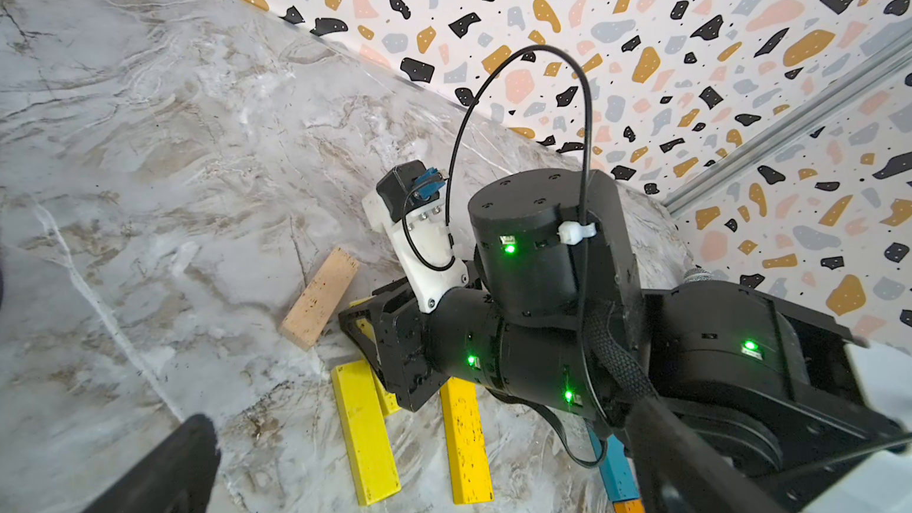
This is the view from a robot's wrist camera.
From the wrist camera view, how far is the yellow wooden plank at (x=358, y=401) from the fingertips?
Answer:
8.9 inches.
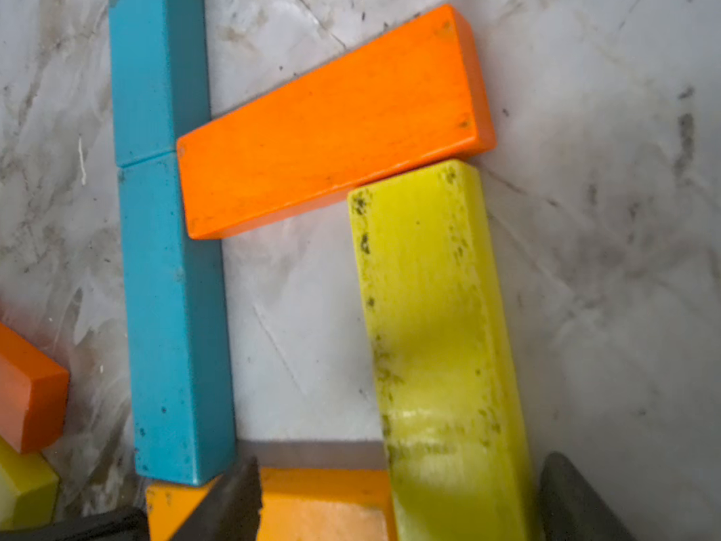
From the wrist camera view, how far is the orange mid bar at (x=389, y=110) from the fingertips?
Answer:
2.9 inches.
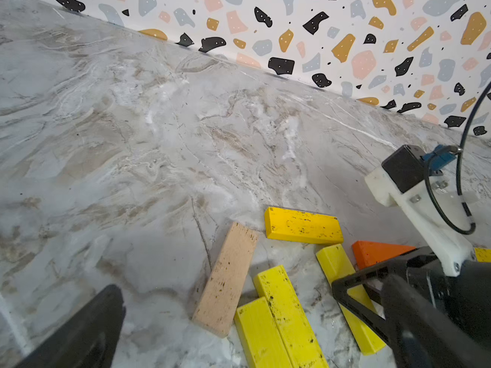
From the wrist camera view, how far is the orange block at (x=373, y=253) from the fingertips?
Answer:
9.7 inches.
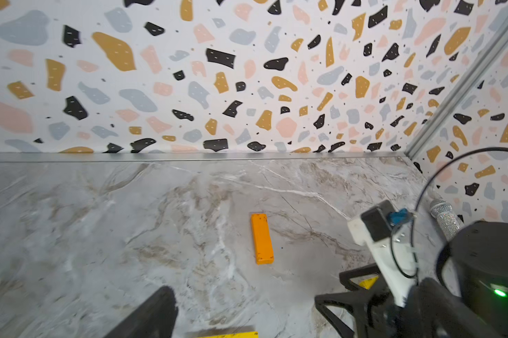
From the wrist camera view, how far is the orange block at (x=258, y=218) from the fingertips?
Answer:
13.6 inches.
